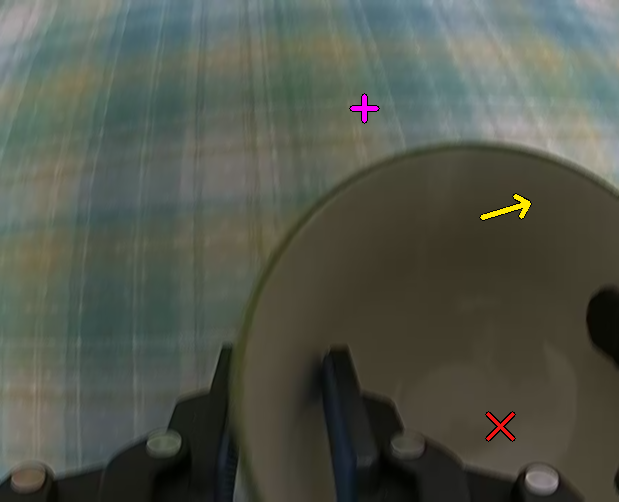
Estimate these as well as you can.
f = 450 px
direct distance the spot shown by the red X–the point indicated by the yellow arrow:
7.6 cm.
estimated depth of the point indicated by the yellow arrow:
12.3 cm.
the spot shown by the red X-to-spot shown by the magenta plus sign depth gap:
11.7 cm.
